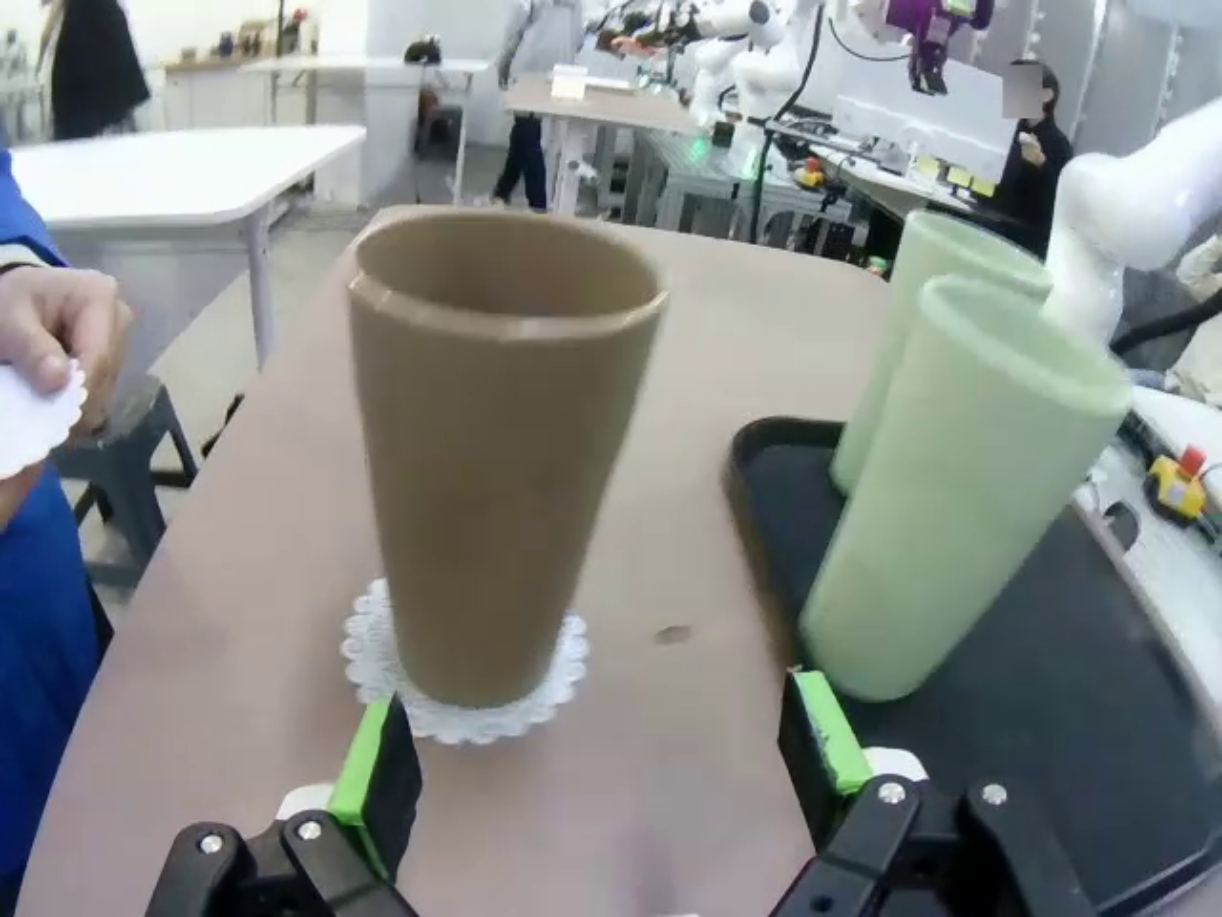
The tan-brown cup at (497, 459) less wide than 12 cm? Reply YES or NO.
YES
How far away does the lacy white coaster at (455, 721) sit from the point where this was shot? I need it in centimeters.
24.0
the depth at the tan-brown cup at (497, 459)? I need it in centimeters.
16.6
